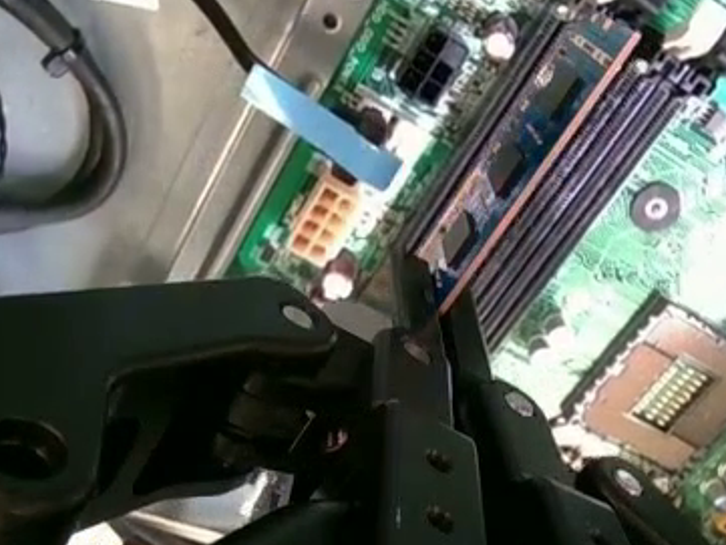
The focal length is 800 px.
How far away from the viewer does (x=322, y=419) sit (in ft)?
0.365

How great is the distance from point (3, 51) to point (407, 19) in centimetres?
9.3

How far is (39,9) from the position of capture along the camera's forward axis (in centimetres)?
17.1

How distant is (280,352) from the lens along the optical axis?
104mm

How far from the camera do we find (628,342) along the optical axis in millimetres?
201

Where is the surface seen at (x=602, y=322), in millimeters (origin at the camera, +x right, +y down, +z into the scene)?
(61, 13, 201)

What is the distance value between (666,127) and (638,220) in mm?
24

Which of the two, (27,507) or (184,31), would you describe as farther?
(184,31)

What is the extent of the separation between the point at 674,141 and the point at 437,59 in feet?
0.199

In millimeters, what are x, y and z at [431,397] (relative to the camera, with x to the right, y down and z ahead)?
(10, 19, 117)

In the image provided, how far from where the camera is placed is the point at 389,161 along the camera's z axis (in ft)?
0.529

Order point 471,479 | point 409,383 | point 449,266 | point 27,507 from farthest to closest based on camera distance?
point 449,266 → point 409,383 → point 471,479 → point 27,507

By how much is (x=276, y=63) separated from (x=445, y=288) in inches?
2.81

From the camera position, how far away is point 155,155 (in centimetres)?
19.9

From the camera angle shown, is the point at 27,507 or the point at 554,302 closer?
the point at 27,507

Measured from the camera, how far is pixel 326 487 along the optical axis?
0.105m

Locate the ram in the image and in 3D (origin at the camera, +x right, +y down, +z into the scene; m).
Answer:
(535, 133), at (0.036, -0.028, 0.165)

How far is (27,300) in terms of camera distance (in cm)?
8.7
